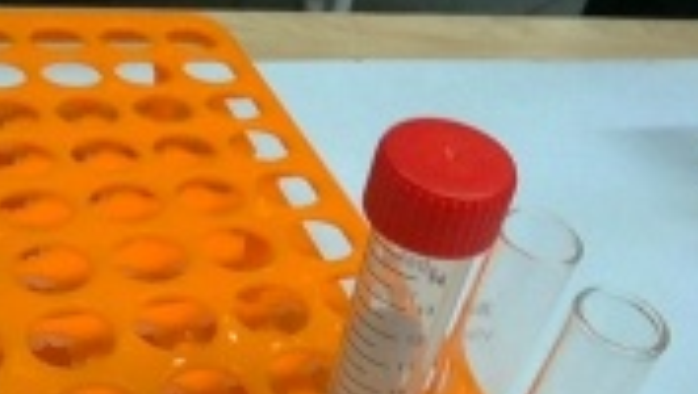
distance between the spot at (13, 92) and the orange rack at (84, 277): 3 inches
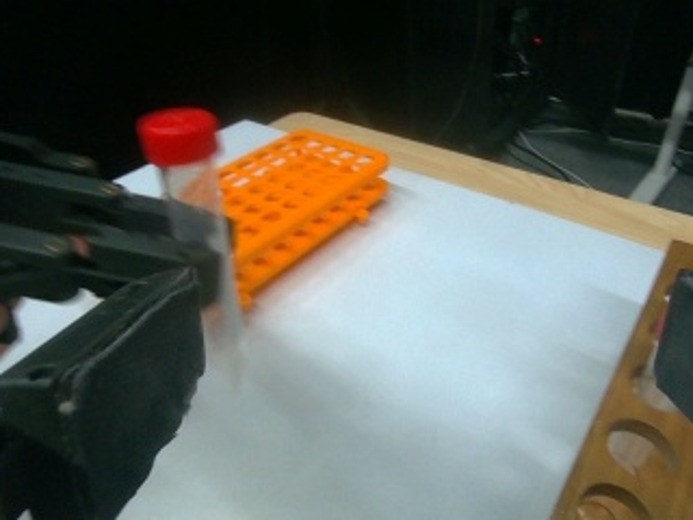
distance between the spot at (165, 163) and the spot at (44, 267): 2 inches
